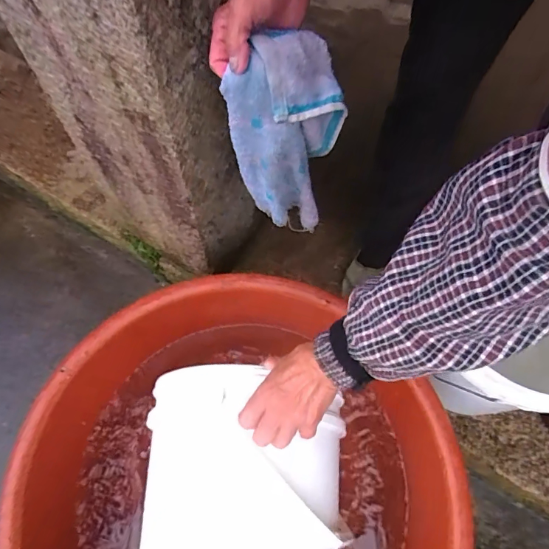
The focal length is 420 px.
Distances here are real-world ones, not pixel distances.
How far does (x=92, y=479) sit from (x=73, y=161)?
0.72 meters

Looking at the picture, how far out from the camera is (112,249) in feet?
3.26

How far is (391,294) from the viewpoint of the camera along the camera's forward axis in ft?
1.00

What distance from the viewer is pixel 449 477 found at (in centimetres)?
50.0

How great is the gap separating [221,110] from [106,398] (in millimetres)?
450

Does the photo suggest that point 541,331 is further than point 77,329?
No

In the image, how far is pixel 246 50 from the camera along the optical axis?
37.2 cm

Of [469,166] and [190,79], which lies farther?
[190,79]

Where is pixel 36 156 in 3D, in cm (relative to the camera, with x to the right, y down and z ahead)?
(-56.8, -28.1, 99.3)

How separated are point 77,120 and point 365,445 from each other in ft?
2.06

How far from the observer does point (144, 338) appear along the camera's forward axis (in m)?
0.65

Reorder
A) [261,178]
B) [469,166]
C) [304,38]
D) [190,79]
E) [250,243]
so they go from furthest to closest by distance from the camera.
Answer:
1. [250,243]
2. [261,178]
3. [190,79]
4. [304,38]
5. [469,166]

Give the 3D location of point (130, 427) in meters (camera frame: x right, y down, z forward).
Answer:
(-0.218, 0.233, 0.633)

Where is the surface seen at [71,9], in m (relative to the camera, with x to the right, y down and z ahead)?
(-0.195, -0.254, 0.399)

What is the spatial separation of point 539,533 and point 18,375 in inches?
40.42

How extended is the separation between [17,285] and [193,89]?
704 millimetres

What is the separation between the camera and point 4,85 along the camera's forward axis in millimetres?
1109

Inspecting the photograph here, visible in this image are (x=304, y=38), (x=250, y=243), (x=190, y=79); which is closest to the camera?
(x=304, y=38)

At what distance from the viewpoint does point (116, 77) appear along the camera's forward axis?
444mm

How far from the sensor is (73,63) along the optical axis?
0.47 metres

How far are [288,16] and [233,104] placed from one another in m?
0.09

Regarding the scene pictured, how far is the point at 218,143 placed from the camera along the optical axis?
1.893 ft

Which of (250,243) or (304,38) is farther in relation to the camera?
(250,243)
